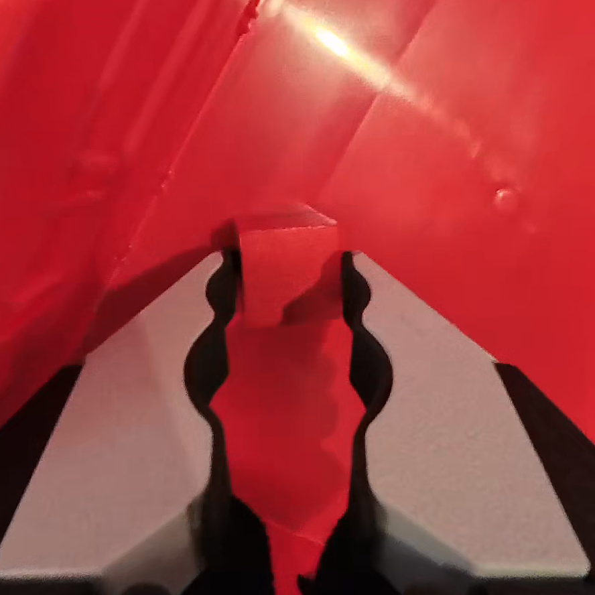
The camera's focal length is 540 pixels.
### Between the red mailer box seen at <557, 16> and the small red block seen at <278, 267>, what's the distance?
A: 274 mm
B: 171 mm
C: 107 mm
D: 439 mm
C

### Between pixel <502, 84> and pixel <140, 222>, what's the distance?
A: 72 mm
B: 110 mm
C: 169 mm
B

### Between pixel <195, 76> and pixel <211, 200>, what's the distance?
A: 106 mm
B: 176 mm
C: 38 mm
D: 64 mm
C

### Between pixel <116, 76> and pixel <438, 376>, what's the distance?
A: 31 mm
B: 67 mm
B

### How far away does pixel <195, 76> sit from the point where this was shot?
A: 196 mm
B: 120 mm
B

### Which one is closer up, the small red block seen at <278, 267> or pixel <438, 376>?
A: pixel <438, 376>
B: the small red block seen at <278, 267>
A

